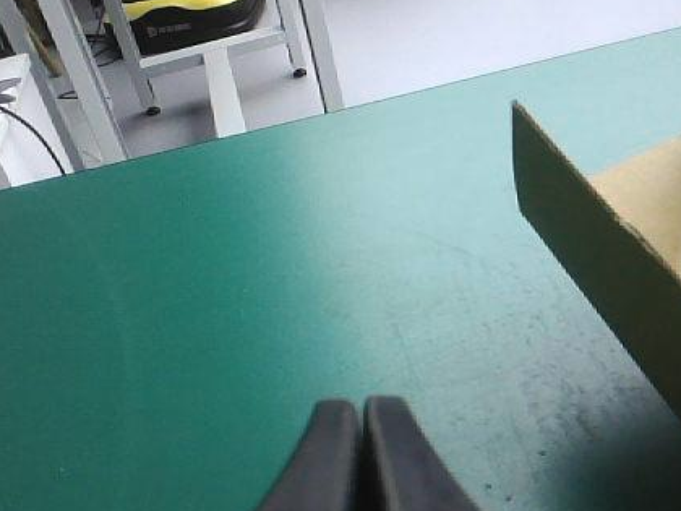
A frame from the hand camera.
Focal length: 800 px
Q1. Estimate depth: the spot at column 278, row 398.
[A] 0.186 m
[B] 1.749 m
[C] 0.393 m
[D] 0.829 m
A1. C

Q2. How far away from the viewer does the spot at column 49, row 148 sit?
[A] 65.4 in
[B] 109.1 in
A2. A

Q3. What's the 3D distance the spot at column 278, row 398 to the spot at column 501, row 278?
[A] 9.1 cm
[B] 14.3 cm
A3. B

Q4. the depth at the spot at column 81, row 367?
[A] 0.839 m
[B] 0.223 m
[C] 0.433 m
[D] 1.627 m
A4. C

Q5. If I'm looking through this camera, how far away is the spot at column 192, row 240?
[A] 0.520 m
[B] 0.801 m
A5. A

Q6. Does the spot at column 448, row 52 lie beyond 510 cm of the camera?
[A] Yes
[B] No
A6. B

